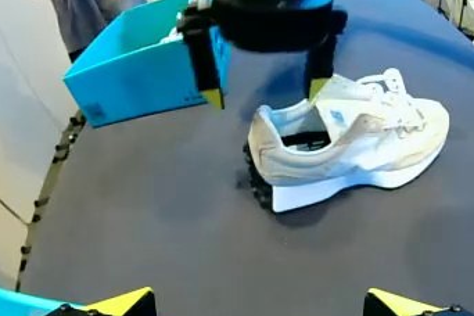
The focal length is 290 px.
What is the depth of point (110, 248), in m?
0.364
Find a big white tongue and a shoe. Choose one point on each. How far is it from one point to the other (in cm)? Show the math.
Big white tongue: at (343, 99), depth: about 32.7 cm
Shoe: at (365, 133), depth: about 29.5 cm
Offset in the image plane: about 4.9 cm
Depth offset = 32.7 - 29.5 = 3.2 cm
Distance = sqrt(offset in the image plane^2 + depth offset^2) = sqrt(4.9^2 + 3.2^2) = 5.9 cm
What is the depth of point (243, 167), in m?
0.415
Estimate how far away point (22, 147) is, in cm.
136.8
